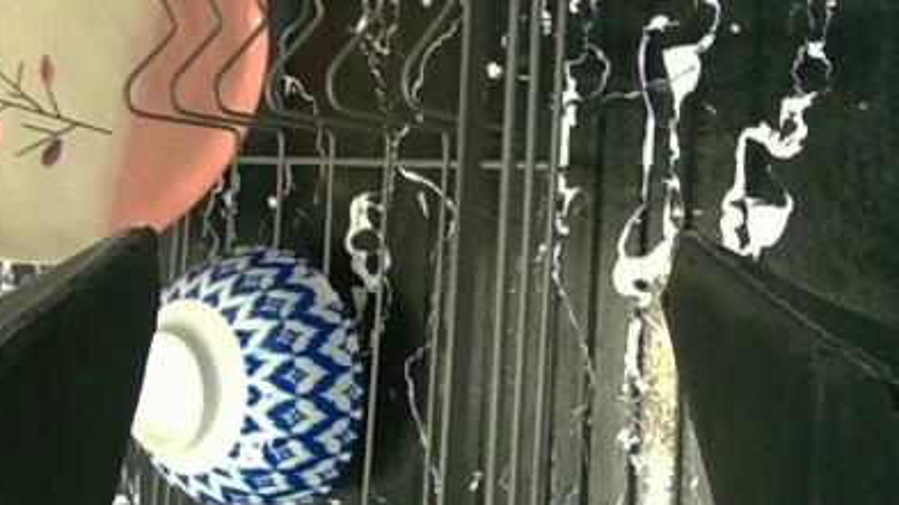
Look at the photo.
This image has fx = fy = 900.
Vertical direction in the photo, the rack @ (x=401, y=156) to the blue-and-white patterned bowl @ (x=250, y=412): down.
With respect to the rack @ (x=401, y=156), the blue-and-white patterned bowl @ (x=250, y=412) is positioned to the left in the frame.
